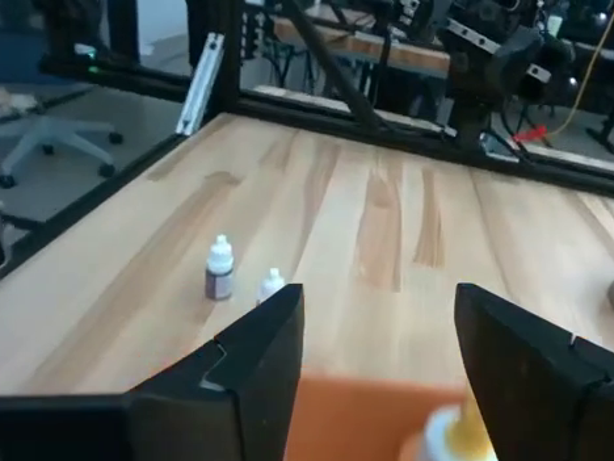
### How far in front of the tool tip does the orange oblong plastic tray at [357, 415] sit along the tool axis, ignoring sideways offset?
4.4 centimetres

### From the jaws, how far left or right is the orange oblong plastic tray?
left by 0.7 centimetres

